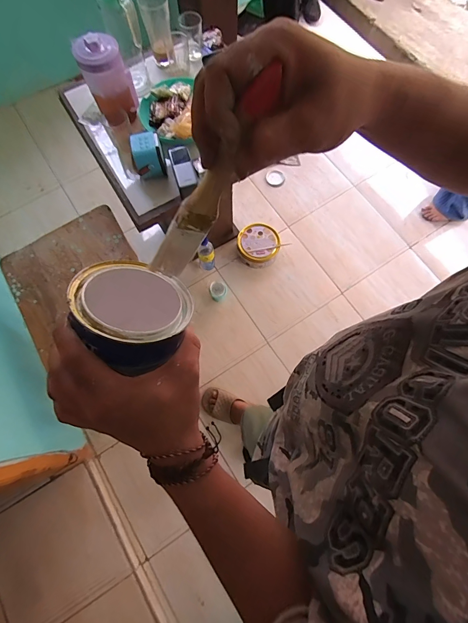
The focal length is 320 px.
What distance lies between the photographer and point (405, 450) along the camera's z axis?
18.8cm

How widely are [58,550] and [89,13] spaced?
2533 mm

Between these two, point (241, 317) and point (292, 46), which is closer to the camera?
point (292, 46)

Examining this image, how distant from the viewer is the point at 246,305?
1388 mm

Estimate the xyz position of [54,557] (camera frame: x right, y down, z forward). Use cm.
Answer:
(-62.8, 86.4, 111.3)

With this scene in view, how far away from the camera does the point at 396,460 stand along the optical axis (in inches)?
7.55

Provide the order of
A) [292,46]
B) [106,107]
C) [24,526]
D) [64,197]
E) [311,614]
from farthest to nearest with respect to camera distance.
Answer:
[64,197] > [24,526] > [106,107] > [311,614] > [292,46]

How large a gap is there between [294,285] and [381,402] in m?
1.202

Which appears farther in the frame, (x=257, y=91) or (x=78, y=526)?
(x=78, y=526)

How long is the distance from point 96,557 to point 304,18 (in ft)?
8.974

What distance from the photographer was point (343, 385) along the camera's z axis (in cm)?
28.9

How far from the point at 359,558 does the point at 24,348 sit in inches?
52.87

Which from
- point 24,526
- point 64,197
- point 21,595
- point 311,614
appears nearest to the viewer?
point 311,614

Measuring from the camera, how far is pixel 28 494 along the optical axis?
1205 millimetres

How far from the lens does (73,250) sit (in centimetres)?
106.7

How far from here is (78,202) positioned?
5.076 feet

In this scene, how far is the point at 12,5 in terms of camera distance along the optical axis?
167.7cm

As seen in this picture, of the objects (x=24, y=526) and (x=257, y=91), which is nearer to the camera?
(x=257, y=91)

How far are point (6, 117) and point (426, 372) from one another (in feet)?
7.890

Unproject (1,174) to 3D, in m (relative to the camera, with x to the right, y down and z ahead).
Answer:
(-1.226, -0.721, 1.676)

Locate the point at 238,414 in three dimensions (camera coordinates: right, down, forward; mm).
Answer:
(18, 381, 1169)

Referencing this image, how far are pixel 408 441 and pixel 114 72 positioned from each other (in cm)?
97.1

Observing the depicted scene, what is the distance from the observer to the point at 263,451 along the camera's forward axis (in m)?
0.532
